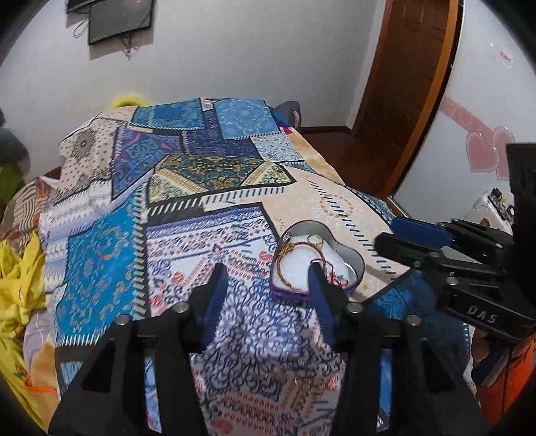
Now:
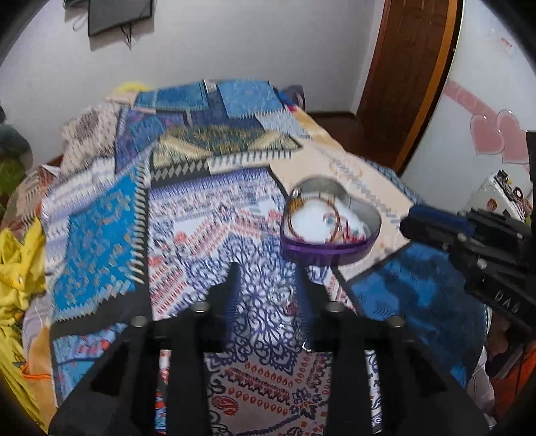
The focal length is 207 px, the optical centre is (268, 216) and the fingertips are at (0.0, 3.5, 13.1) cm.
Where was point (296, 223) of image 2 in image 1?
[284, 268]
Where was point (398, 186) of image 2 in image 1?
[387, 221]
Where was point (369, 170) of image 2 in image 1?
[359, 206]
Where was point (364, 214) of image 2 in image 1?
[349, 258]
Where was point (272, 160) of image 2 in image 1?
[265, 197]
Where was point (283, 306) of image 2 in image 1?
[271, 343]
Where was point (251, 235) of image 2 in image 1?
[243, 277]
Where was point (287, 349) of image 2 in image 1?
[273, 380]
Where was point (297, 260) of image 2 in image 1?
[285, 302]
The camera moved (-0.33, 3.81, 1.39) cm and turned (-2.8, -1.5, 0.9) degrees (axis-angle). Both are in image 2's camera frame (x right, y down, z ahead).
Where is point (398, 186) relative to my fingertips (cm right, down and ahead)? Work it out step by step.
Match in image 1: (387, 221)
Lens distortion: too large to triangulate
Depth by eye ≈ 27.3 cm
Right of the camera ≈ 20.4 cm
Down from the camera ≈ -4.6 cm
From the fingertips = (right, down, depth) - fingertips = (20.4, -4.6, 27.3) - (0.0, 3.5, 13.1) = (20.4, -8.1, 14.2) cm
Is that point where the fingertips would close? no
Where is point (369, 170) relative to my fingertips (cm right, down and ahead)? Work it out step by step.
Match in image 1: (359, 206)
Lens distortion: too large to triangulate
Depth by eye ≈ 29.3 cm
Right of the camera ≈ 16.0 cm
Down from the camera ≈ -7.2 cm
From the fingertips = (right, down, depth) - fingertips = (16.0, -7.2, 29.3) - (0.0, 3.5, 13.1) = (16.0, -10.7, 16.2) cm
Is that point where the fingertips would close? no
